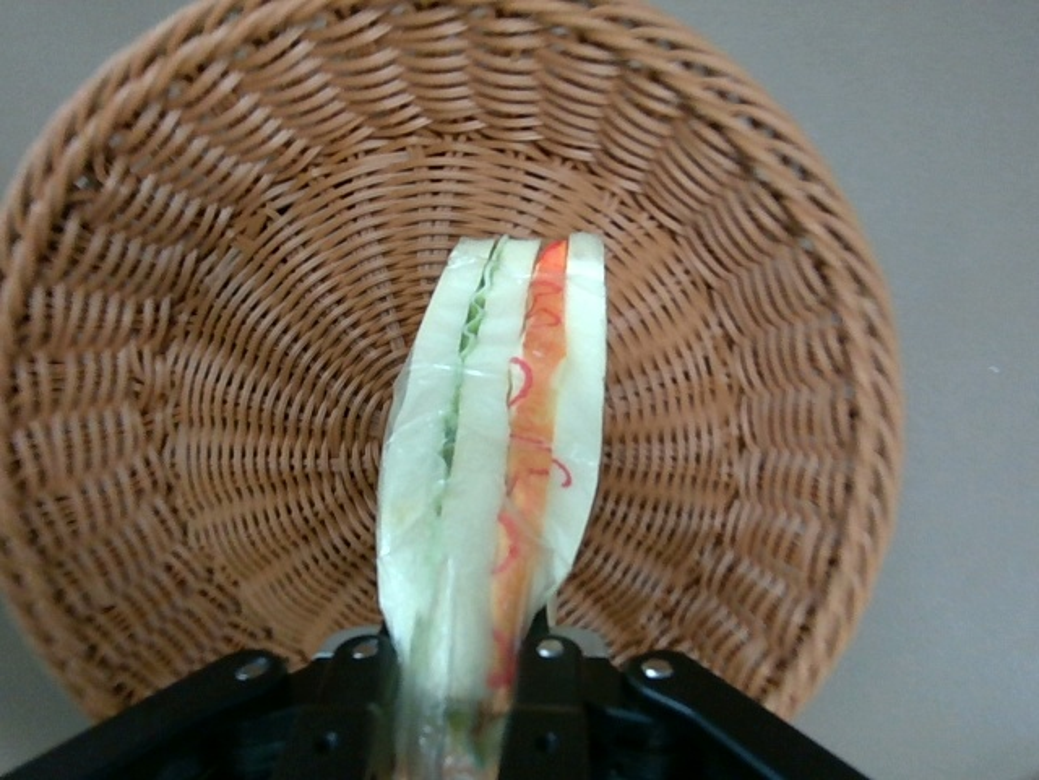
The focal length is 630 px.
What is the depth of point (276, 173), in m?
0.220
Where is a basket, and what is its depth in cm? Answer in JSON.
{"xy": [195, 423], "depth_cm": 23.8}
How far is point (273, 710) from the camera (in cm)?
10.7
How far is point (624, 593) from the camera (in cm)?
24.5
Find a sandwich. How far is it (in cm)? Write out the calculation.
Pixel: (494, 488)
Edges: (379, 499), (590, 511)
Apparent size = √((590 − 379)² + (511 − 499)²) = 211 px
Real size ≈ 4.8 cm
Depth = focal length × real size ÷ apparent size = 630 × 4.8 ÷ 211 = 14.3 cm
